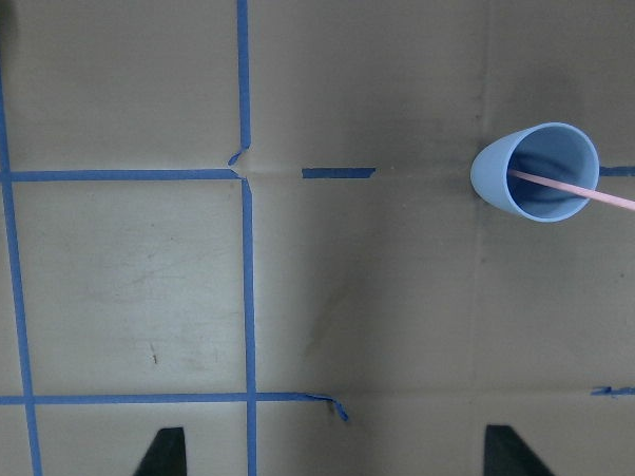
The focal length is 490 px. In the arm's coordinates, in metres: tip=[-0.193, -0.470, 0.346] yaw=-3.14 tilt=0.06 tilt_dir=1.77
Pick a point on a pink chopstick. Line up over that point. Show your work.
Pink chopstick: at (610, 200)
Spot straight below the gripper: (308, 253)
Error right in the picture ~ 0.234 m
Error up in the picture ~ 0.061 m
Picture right, in the arm's axes = (cos(yaw), sin(yaw)) = (cos(-3.14), sin(-3.14)) = (-1.000, -0.002)
Picture up, in the arm's axes = (-sin(yaw), cos(yaw)) = (0.002, -1.000)
Move = error right * picture right + error up * picture up = 0.234 * (-1.000, -0.002) + 0.061 * (0.002, -1.000) = (-0.234, -0.061) m
Target = tip + move = (-0.193, -0.470) + (-0.234, -0.061) = (-0.427, -0.531) m
Length of the move = sqrt((-0.234)**2 + (-0.061)**2) = 0.242 m
Lined up before the move (within 0.02 m)? 0.242 >= 0.02, so no
